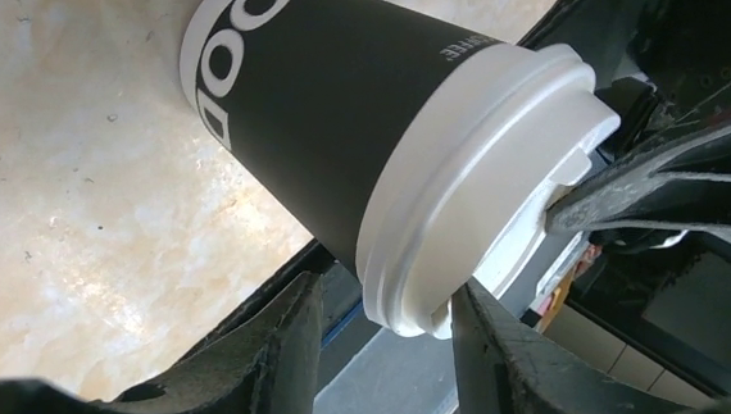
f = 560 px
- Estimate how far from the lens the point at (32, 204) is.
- 17.4 cm
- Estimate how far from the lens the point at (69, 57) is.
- 16.0 cm
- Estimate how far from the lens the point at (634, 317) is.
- 446.5 cm
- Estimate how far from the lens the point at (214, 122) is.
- 18.3 cm
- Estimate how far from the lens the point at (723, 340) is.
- 402.2 cm
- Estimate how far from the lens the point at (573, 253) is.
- 89.2 cm
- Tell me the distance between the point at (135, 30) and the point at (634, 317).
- 496.0 cm
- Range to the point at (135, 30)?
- 17.1 cm
